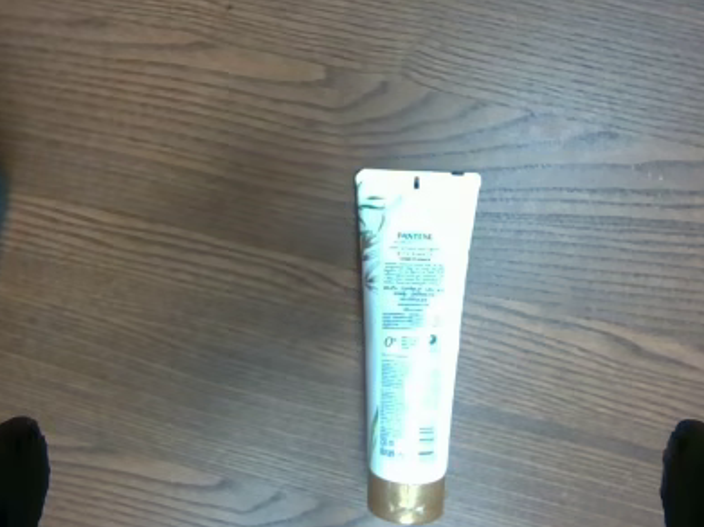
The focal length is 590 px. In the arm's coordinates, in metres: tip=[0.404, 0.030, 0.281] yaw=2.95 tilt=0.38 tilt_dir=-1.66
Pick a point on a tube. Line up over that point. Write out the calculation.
Tube: at (413, 205)
Where the gripper would land: (365, 269)
Offset right in the picture ≈ 0.030 m
Offset up in the picture ≈ 0.039 m
Picture right, in the arm's axes = (cos(yaw), sin(yaw)) = (cos(2.95), sin(2.95)) = (-0.982, 0.190)
Picture up, in the arm's axes = (-sin(yaw), cos(yaw)) = (-0.190, -0.982)
Move = offset right * picture right + offset up * picture up = 0.030 * (-0.982, 0.190) + 0.039 * (-0.190, -0.982) = (-0.037, -0.033) m
Goal = tip + move = (0.404, 0.030) + (-0.037, -0.033) = (0.367, -0.003) m
Distance to move = sqrt((-0.037)^2 + (-0.033)^2) = 0.050 m
Already lined up (within 0.02 m)? 0.050 >= 0.02, so no
